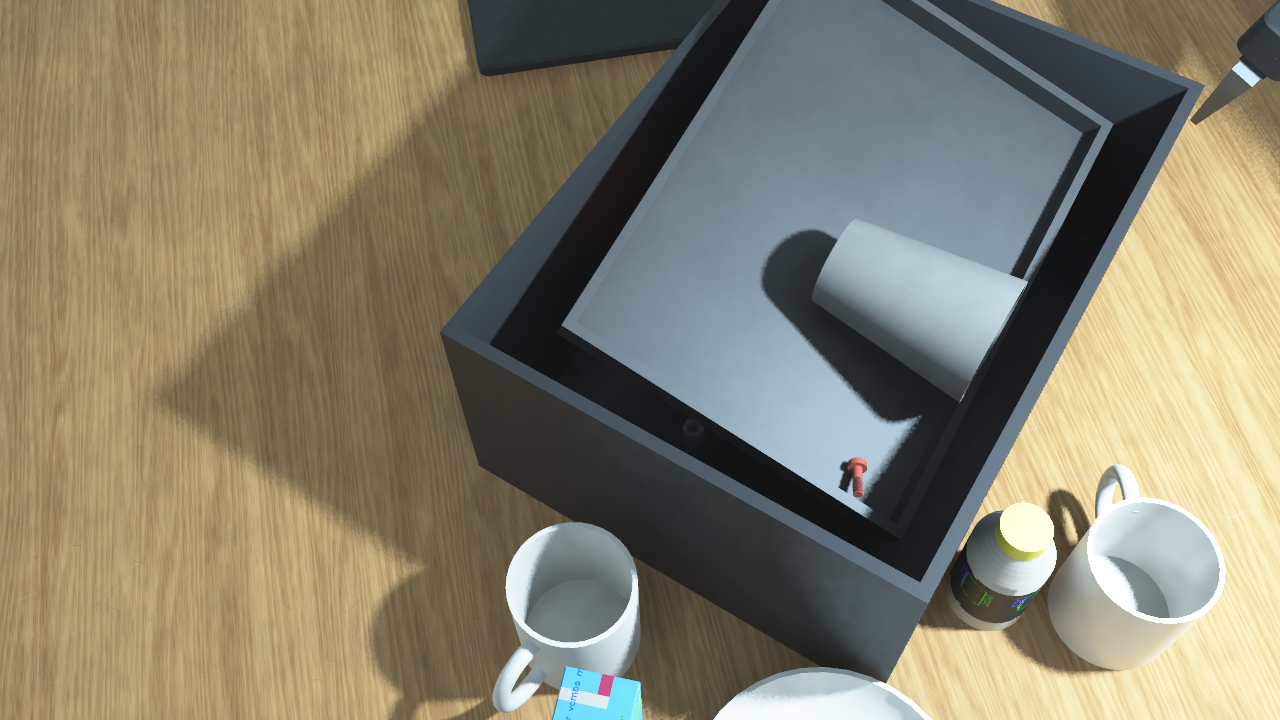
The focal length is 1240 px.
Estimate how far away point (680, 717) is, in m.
0.750
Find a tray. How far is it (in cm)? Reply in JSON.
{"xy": [780, 204], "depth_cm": 76.3}
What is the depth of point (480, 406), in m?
0.749
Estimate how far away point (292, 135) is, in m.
0.994
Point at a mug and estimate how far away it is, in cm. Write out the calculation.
Pixel: (1139, 572)
Endpoints: (1076, 653), (1181, 508)
Apparent span = √((1181 − 1076)² + (653 − 508)²) = 179 px
Real span ≈ 10.9 cm
Distance = focal length × real span / apparent span = 1240 × 10.9 / 179 = 75.5 cm
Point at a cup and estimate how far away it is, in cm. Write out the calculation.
Pixel: (917, 302)
Endpoints: (832, 250), (994, 342)
Apparent span = √((994 − 832)² + (342 − 250)²) = 186 px
Real span ≈ 10.4 cm
Distance = focal length × real span / apparent span = 1240 × 10.4 / 186 = 69.3 cm
